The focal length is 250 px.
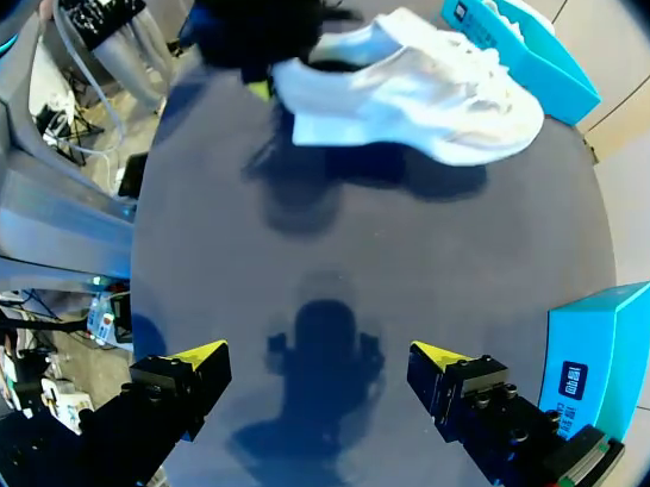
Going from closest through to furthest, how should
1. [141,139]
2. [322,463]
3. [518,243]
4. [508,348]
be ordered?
[322,463], [508,348], [518,243], [141,139]

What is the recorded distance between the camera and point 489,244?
0.291 metres

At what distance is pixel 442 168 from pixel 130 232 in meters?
0.786

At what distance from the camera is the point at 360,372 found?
0.266 meters

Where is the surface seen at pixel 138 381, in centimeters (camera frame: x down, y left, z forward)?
(4.7, 6.5, 5.9)

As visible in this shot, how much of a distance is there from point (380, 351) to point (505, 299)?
192mm

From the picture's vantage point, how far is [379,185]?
0.310 metres

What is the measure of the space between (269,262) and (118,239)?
22.35 inches

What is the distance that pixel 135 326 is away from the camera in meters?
0.278

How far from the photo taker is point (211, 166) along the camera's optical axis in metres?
0.323

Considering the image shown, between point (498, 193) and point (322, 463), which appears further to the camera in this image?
point (498, 193)

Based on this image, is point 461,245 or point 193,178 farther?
point 193,178

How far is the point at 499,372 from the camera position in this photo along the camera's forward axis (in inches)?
2.52

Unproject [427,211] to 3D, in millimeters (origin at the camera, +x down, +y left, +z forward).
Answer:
(-42, -132, 302)

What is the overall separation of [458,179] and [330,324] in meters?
0.262

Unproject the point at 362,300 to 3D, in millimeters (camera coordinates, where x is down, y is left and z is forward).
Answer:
(66, -44, 283)

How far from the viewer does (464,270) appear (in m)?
0.286

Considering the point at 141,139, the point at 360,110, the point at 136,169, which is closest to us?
the point at 360,110

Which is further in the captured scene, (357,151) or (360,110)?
(357,151)

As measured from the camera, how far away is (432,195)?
30.6cm

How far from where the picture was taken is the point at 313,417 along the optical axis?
25.4 cm

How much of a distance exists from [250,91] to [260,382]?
0.437 m

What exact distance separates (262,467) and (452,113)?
1.581ft
